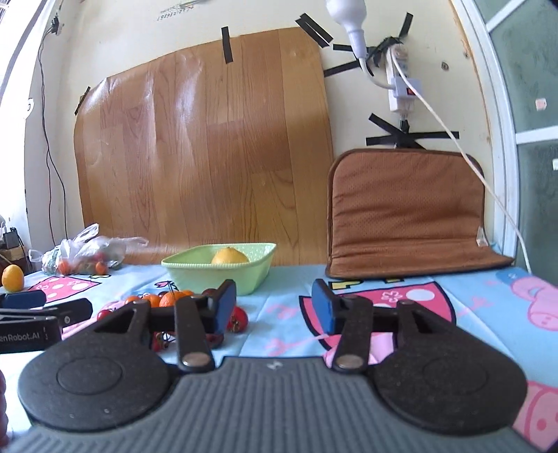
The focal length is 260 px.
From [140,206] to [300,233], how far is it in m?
0.425

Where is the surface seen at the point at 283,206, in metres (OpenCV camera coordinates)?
(0.020, -0.039, 0.562)

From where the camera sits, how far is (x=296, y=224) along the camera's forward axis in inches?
22.24

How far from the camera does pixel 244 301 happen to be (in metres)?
0.355

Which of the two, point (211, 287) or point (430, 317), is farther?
point (211, 287)

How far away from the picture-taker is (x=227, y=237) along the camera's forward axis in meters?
0.600

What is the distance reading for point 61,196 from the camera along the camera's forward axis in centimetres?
69.0

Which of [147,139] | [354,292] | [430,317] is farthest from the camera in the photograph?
[147,139]

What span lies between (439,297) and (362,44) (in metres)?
0.444

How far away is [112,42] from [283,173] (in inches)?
29.09

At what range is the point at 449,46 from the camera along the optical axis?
1.377 ft

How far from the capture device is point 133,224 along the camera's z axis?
64.9 centimetres

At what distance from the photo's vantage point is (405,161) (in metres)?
0.477

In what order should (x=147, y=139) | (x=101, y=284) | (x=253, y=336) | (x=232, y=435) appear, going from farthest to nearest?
(x=147, y=139)
(x=101, y=284)
(x=253, y=336)
(x=232, y=435)

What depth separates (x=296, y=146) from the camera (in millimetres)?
517

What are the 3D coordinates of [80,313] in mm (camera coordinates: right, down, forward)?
(-154, 71, 156)

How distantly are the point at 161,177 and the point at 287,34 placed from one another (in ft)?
1.528

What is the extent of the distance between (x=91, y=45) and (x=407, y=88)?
1.003 metres

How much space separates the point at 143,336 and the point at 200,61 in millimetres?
651

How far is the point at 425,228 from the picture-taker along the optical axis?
0.489 metres

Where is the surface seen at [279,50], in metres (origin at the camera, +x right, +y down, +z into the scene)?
(0.013, -0.399, 0.497)

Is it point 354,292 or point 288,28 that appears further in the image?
point 288,28

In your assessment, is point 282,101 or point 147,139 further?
point 147,139
